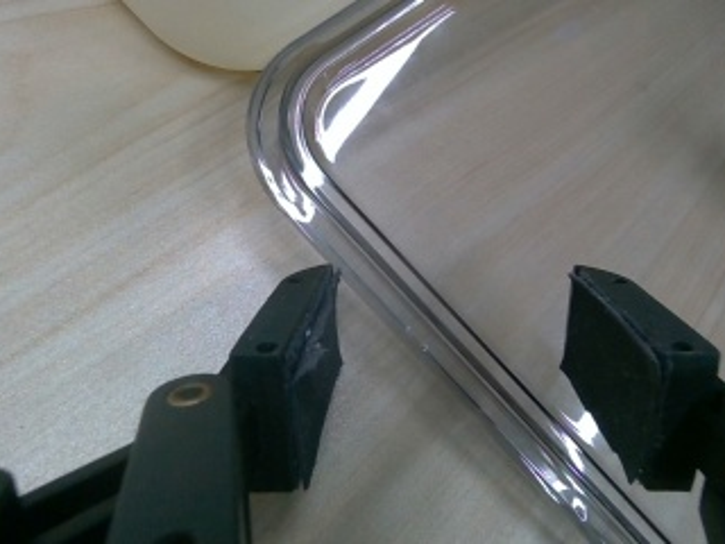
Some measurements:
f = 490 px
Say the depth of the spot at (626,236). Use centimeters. 14.8 centimeters
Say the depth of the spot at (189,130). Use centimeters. 12.8 centimeters
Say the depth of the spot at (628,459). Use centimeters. 7.3 centimeters
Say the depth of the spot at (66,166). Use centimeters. 11.7 centimeters
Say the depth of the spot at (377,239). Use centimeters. 12.7 centimeters
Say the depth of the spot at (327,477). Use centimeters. 10.2 centimeters
